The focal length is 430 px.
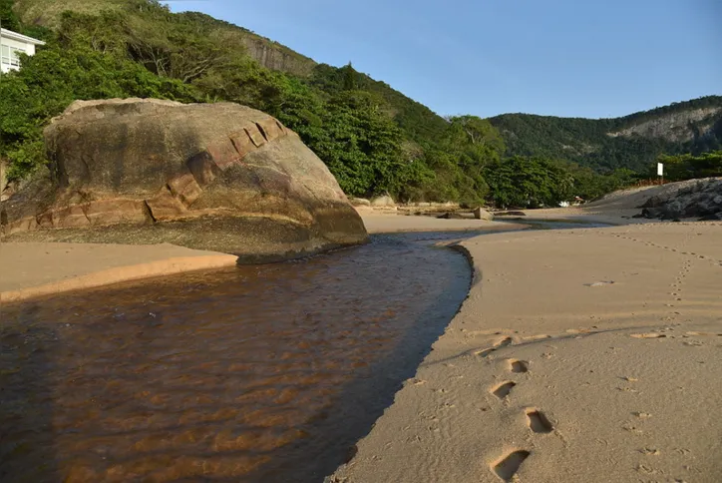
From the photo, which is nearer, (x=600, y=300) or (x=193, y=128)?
(x=600, y=300)

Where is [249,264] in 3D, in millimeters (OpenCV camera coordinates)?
(-2364, 498, 9164)

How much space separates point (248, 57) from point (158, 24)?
7269 millimetres

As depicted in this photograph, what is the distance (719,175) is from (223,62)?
4255cm

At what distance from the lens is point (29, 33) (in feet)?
121

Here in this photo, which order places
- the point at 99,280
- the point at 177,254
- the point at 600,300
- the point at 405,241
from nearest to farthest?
the point at 600,300, the point at 99,280, the point at 177,254, the point at 405,241

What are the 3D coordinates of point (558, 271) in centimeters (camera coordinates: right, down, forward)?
(312, 48, 680)

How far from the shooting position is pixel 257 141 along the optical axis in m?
11.3

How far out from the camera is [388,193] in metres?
31.5

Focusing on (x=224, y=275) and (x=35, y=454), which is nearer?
(x=35, y=454)

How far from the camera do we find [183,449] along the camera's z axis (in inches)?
105

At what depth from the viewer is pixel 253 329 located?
16.0 ft

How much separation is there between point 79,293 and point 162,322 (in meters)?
2.16

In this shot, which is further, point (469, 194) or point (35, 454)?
point (469, 194)

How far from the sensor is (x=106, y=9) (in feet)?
123

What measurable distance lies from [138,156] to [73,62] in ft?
40.4

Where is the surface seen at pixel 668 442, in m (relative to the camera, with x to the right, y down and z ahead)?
(1.50, 0.98, 2.10)

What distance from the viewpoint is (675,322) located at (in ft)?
13.1

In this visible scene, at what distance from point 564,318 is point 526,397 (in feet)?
6.71

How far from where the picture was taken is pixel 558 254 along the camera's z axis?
8.32 metres

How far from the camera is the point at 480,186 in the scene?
1946 inches

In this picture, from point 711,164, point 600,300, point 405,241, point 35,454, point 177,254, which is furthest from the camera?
point 711,164

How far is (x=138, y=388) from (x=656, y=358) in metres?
3.96
